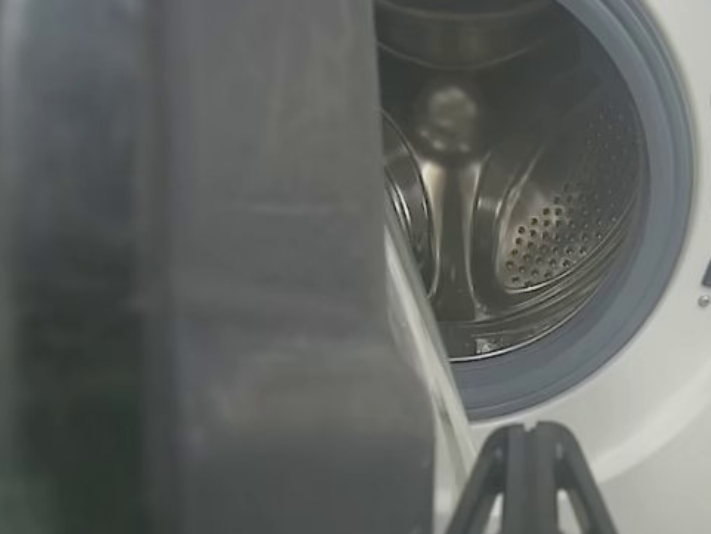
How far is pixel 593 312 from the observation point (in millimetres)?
470

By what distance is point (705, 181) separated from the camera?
0.415 meters

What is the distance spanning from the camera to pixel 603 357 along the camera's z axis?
46.9 centimetres

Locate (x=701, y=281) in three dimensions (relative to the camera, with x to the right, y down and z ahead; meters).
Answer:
(0.220, 0.009, 0.439)

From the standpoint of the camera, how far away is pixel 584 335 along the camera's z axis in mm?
469

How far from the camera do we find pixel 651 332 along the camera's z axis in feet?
1.506

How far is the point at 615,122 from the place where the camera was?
17.63 inches

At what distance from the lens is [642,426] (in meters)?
0.482

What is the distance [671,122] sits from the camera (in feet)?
1.332

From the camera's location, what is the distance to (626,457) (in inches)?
19.05
